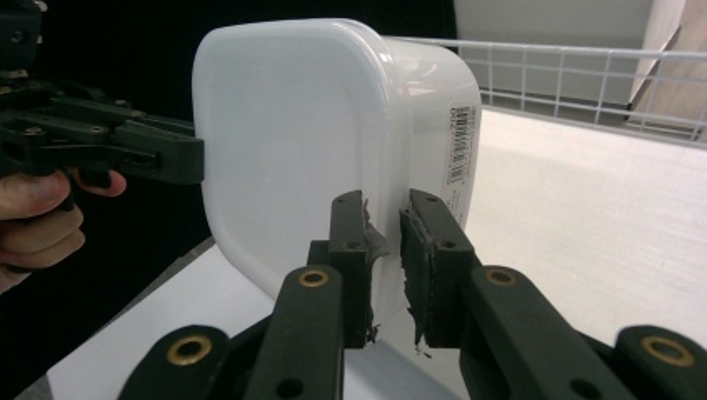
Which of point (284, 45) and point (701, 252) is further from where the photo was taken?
point (701, 252)

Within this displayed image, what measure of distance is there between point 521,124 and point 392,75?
8.24 inches

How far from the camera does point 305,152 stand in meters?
0.146

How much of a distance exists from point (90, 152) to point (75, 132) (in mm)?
11

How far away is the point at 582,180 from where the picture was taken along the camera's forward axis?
21.3cm

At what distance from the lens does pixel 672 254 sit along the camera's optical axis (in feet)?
0.554

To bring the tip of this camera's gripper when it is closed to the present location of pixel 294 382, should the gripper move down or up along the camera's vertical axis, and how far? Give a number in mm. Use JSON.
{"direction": "down", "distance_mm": 18}

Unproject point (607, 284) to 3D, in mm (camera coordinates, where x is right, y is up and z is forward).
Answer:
(118, -39, 166)

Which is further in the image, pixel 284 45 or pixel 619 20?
pixel 619 20

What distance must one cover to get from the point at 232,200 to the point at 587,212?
192 mm

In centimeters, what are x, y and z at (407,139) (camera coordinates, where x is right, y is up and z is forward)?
(1.6, 1.7, 10.4)

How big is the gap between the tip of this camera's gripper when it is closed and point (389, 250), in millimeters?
10

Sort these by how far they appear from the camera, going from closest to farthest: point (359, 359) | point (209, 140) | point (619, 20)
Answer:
point (209, 140), point (359, 359), point (619, 20)

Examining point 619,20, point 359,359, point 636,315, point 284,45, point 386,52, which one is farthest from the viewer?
point 619,20

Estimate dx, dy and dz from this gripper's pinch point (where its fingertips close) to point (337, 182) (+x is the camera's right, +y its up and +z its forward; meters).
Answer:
(-0.014, 0.013, 0.021)

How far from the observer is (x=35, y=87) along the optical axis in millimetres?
185

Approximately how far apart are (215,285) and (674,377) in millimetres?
518

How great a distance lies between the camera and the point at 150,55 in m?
0.848

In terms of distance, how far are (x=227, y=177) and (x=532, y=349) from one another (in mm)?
166

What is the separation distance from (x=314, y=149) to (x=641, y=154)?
0.203 m

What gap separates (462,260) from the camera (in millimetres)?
76

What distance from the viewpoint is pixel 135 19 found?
800 mm

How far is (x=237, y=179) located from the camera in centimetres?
18.4

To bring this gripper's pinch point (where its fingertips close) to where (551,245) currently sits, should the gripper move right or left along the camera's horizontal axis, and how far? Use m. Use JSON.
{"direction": "right", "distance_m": 0.095}

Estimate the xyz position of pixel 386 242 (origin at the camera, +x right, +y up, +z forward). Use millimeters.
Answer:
(10, -13, 110)

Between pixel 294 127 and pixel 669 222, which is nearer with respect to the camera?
pixel 294 127

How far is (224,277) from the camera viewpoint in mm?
510
